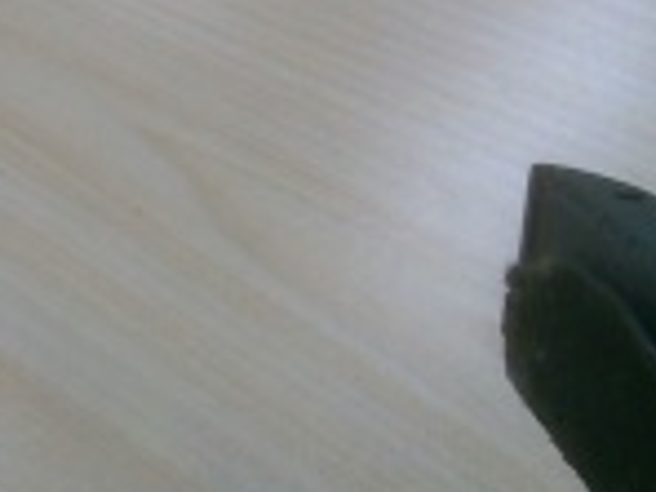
Depth of point (33, 396) from the viewer?
Answer: approximately 161 mm
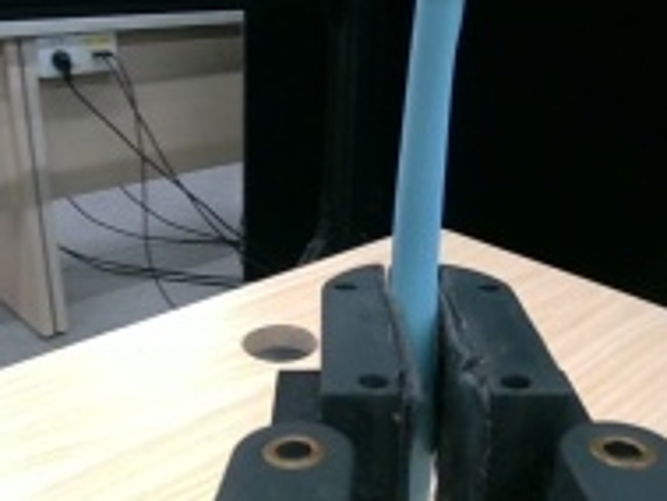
Depth of point (128, 298) from the viewer?
Answer: approximately 1925 mm
